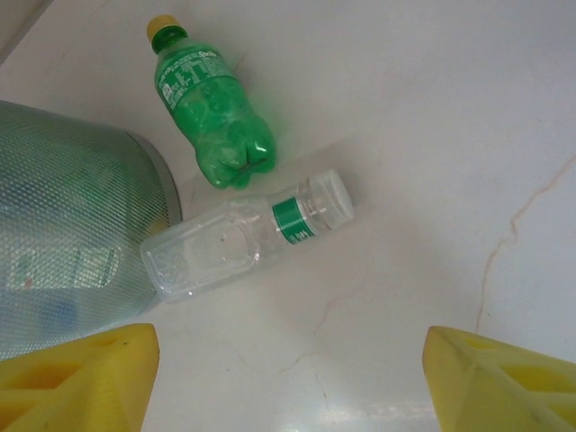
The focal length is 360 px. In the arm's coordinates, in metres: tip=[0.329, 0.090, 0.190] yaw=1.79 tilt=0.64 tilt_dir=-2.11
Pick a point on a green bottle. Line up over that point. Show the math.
Green bottle: pixel (201, 92)
Where the gripper would land: (408, 254)
Error right in the picture ≈ -0.137 m
Error up in the picture ≈ 0.117 m
Picture right, in the arm's axes = (cos(yaw), sin(yaw)) = (cos(1.79), sin(1.79)) = (-0.217, 0.976)
Picture up, in the arm's axes = (-sin(yaw), cos(yaw)) = (-0.976, -0.217)
Move = error right × picture right + error up × picture up = -0.137 × (-0.217, 0.976) + 0.117 × (-0.976, -0.217) = (-0.084, -0.159) m
Goal = tip + move = (0.329, 0.090) + (-0.084, -0.159) = (0.245, -0.069) m
Length of the move = √((-0.084)² + (-0.159)²) = 0.180 m
Lined up to begin with (within 0.02 m)? 0.180 ≥ 0.02, so no
